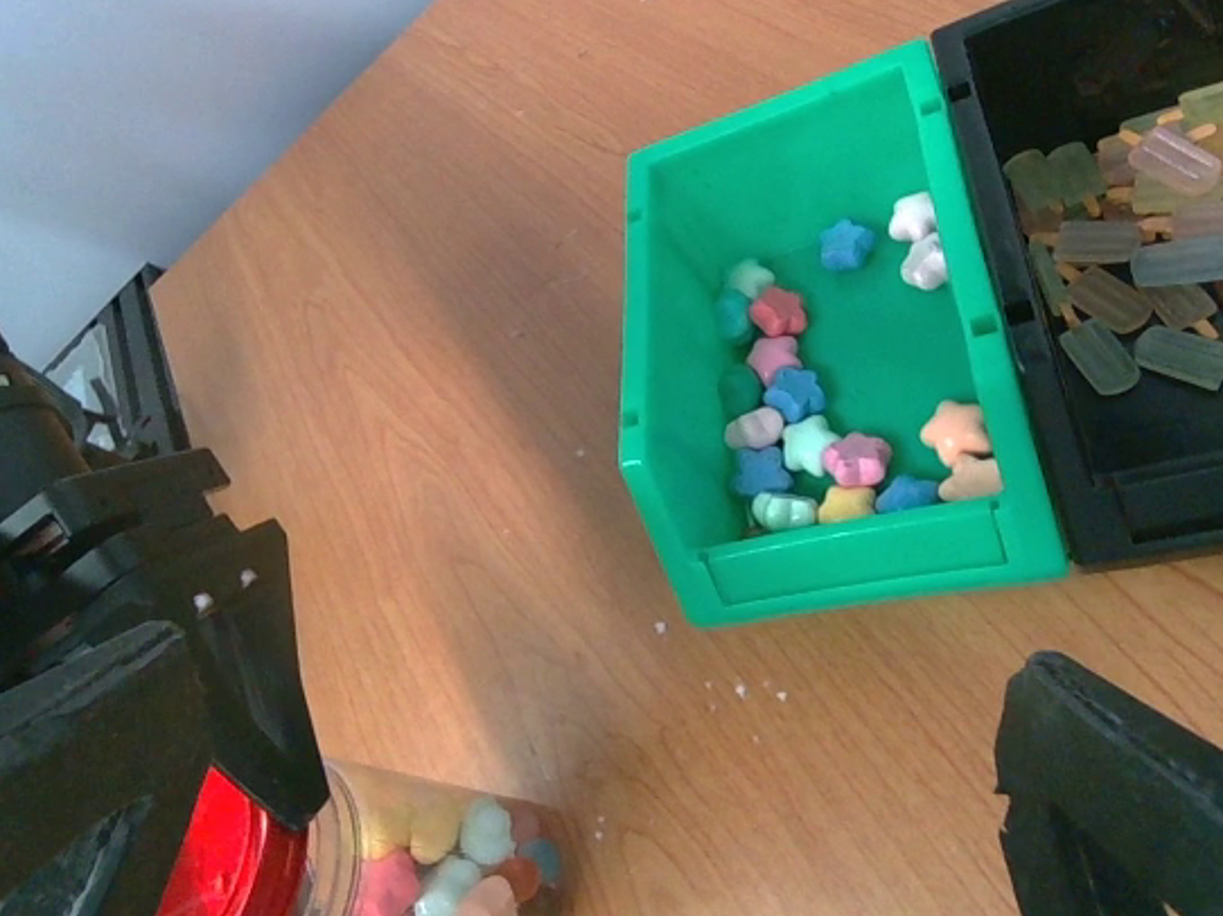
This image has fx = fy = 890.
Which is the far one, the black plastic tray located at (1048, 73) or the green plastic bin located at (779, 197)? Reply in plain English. It's the green plastic bin.
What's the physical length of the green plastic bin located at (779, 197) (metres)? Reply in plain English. close to 0.182 m
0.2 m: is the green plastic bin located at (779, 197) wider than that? No.
